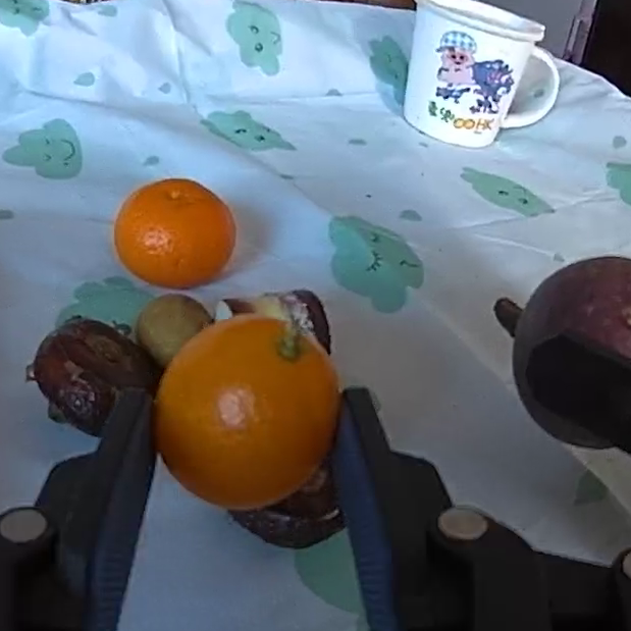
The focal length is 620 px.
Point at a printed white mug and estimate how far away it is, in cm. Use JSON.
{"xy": [478, 69], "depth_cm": 39.7}
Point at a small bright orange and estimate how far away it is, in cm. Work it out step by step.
Pixel: (172, 226)
Endpoints: (124, 201), (223, 267)
Apparent size = sqrt((223 - 124)^2 + (267 - 201)^2) = 119 px
Actual size ≈ 4.6 cm
Distance = focal length * actual size / apparent size = 620 * 4.6 / 119 = 24.0 cm
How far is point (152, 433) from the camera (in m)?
0.11
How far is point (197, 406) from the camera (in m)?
0.11
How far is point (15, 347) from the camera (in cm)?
20.4
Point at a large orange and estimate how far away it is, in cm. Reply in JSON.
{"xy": [247, 406], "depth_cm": 10.5}
